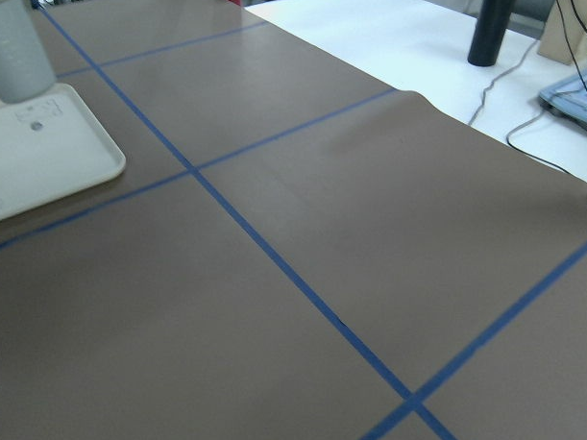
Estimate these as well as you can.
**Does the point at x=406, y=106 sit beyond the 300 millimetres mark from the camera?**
yes

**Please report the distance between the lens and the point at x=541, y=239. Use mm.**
about 511 millimetres

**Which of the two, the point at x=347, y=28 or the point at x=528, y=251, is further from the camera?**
the point at x=347, y=28

